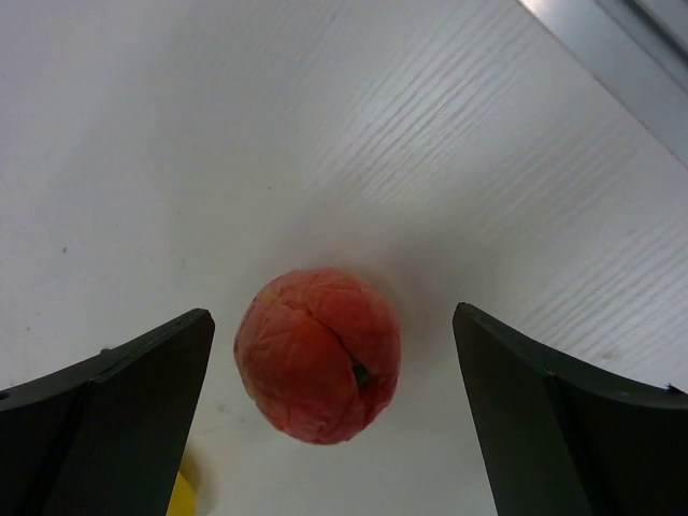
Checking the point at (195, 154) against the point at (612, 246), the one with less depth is the point at (612, 246).
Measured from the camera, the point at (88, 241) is 0.223 m away.
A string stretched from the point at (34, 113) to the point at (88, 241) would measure 0.070 m.
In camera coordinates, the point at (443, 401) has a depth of 0.193 m.
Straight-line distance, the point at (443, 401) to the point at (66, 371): 0.152 m.
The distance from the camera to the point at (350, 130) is 0.178 m.
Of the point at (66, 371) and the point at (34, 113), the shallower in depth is the point at (66, 371).
